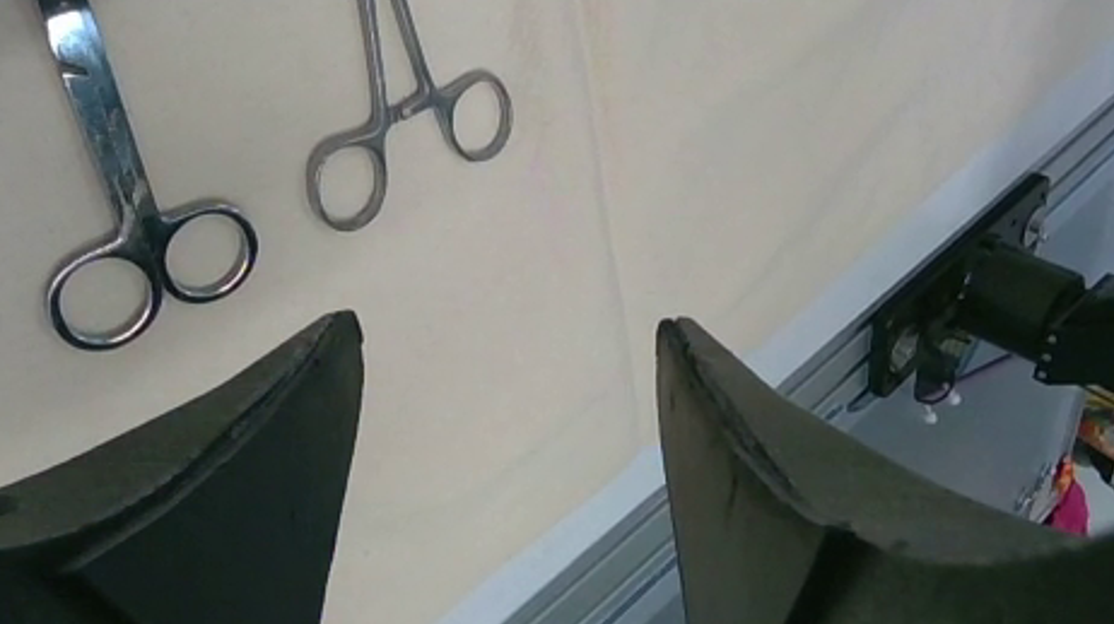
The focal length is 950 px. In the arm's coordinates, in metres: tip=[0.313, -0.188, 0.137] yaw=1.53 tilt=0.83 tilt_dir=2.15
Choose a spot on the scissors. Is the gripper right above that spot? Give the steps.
Scissors: pixel (145, 232)
Going straight down, the gripper lands at: (201, 135)
Gap right in the picture ≈ -0.017 m
Gap up in the picture ≈ -0.022 m
Picture right, in the arm's axes = (cos(yaw), sin(yaw)) = (cos(1.53), sin(1.53)) = (0.041, 0.999)
Picture up, in the arm's axes = (-sin(yaw), cos(yaw)) = (-0.999, 0.041)
Move = gap right × picture right + gap up × picture up = -0.017 × (0.041, 0.999) + (-0.022) × (-0.999, 0.041) = (0.021, -0.018) m
Target = tip + move = (0.313, -0.188) + (0.021, -0.018) = (0.334, -0.206) m
Length of the move = √(0.021² + (-0.018)²) = 0.028 m
Lined up (within 0.02 m)? 0.028 ≥ 0.02, so no
